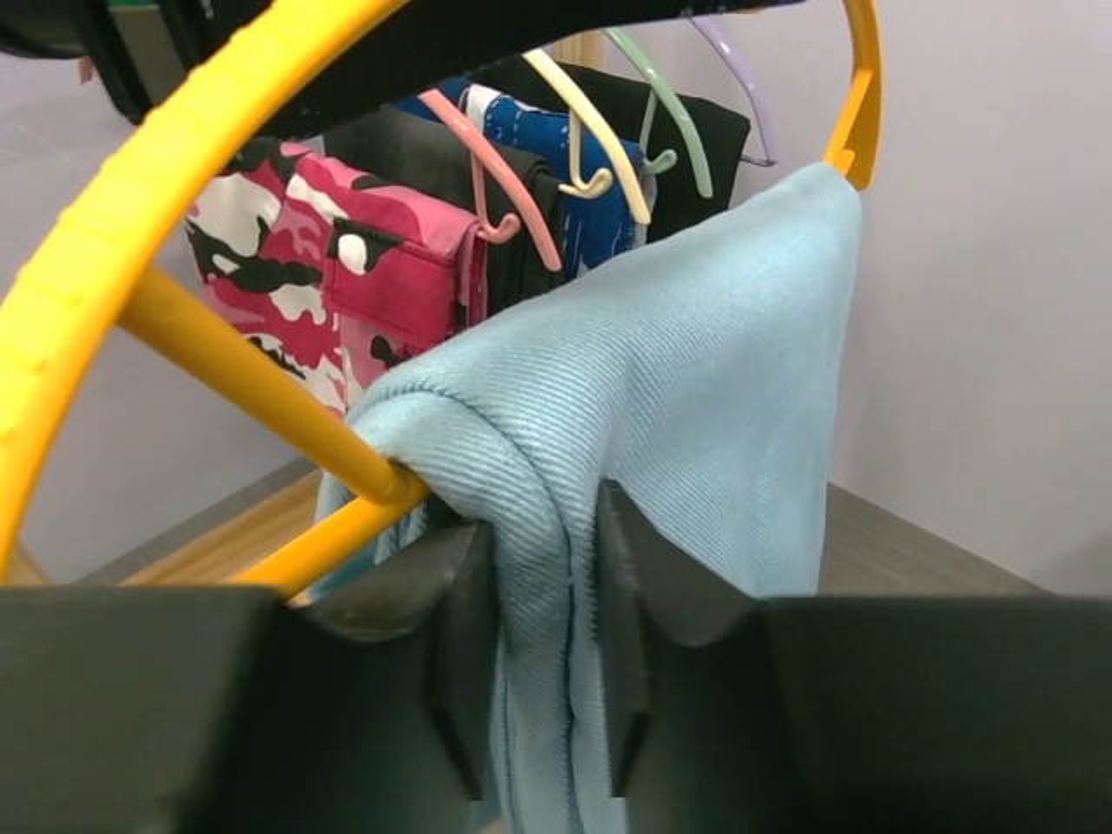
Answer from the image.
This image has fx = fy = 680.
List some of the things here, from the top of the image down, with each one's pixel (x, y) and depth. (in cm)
1. purple plastic hanger: [721, 47]; 45.9 cm
2. green plastic hanger: [661, 91]; 44.2 cm
3. black garment: [723, 131]; 46.7 cm
4. black garment: [393, 145]; 49.7 cm
5. blue patterned garment: [598, 230]; 50.8 cm
6. yellow plastic hanger: [94, 271]; 5.6 cm
7. pink camouflage pants: [343, 275]; 44.7 cm

